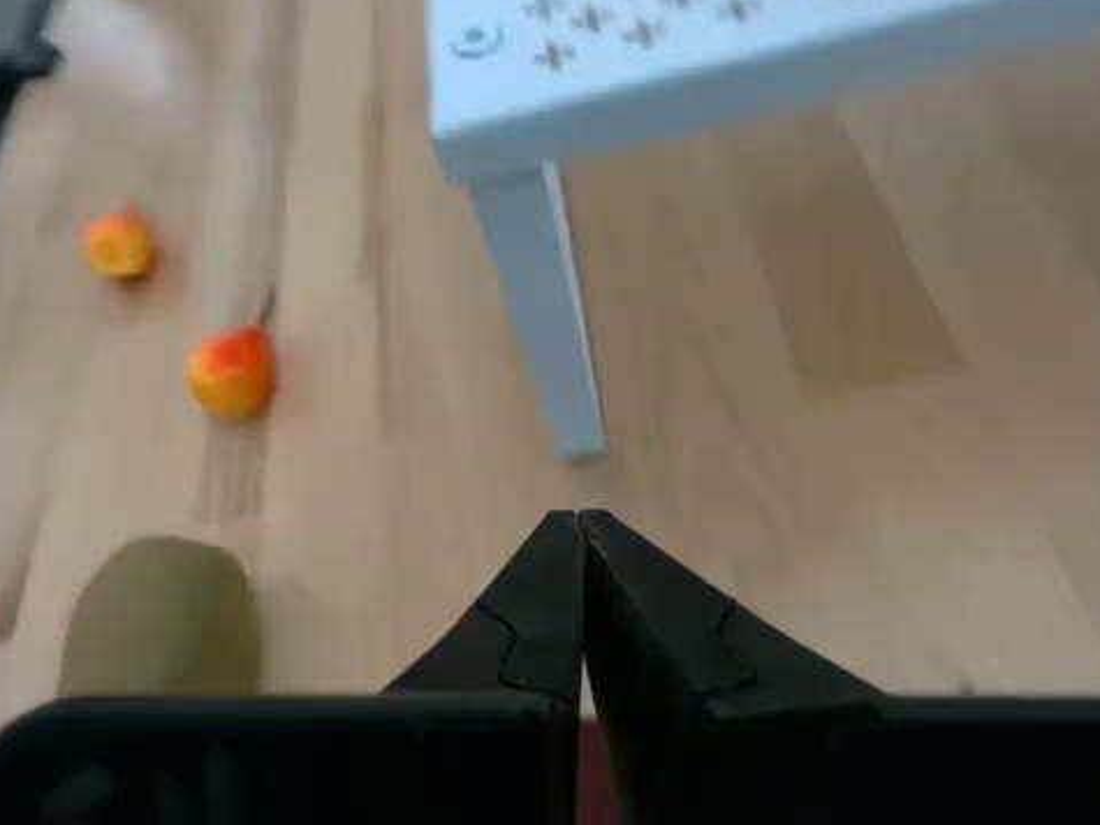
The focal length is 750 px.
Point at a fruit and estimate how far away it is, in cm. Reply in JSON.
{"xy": [232, 362], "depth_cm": 27.1}
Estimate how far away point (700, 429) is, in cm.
23.9
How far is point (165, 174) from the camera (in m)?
0.373
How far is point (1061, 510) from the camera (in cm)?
20.3
